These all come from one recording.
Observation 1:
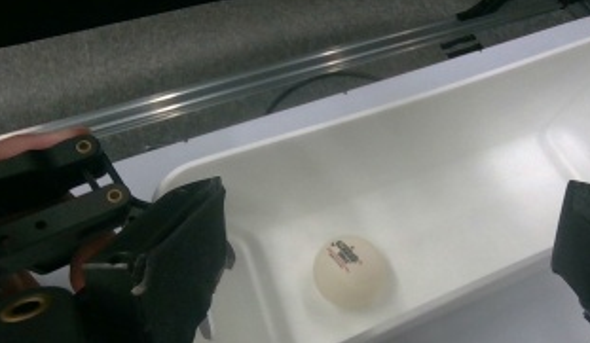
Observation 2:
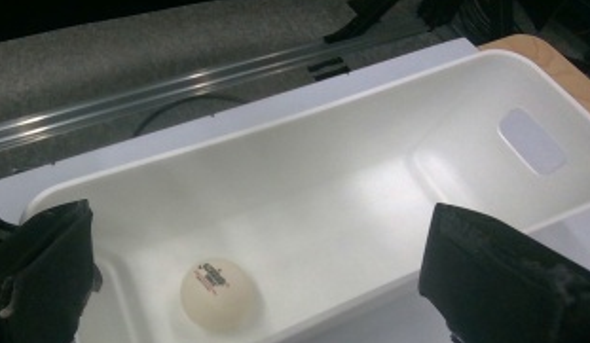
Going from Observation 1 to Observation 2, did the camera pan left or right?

Right

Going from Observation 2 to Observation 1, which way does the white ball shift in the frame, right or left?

Right

